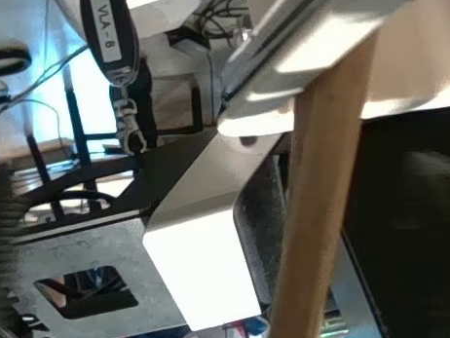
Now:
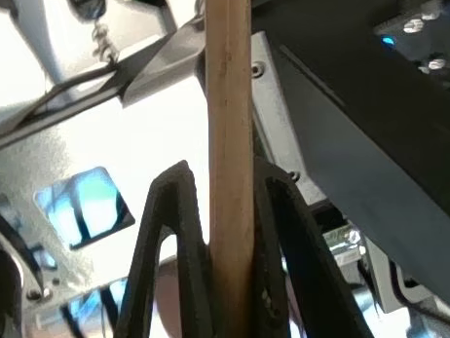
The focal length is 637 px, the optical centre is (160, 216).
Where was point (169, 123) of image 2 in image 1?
[194, 246]
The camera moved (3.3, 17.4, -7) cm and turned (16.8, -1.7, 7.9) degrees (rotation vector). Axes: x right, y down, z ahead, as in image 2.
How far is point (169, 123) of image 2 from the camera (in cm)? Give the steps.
Same point in image 1: (194, 246)
Lens distortion: small
Corrected for the turn = (194, 246) rotated by (-16.8, 1.7, -7.9) degrees = (233, 434)
Parallax in y = 434 - 123 = 311 px
Pixels from centre = 434 - 216 = 218 px
Depth = (focal length * move down - pixels from centre * move ahead) / parallax = (637 * 17.4 - 218 * (-7)) / 311 = (11083.8 - (-1526)) / 311 = 12609.8 / 311 = 40.5 cm
